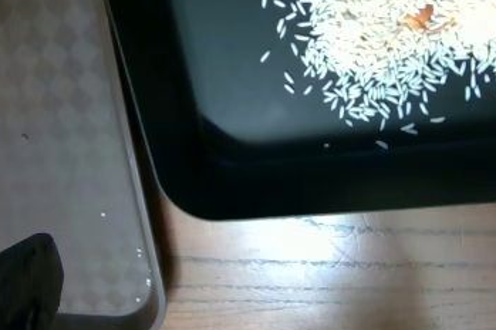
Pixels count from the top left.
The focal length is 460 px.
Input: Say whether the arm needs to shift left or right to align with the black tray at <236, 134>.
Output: Left
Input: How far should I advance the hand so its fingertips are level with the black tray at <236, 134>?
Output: 14.2 cm
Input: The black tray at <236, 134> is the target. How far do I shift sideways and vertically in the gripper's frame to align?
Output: Left 2.3 cm; down 4.4 cm
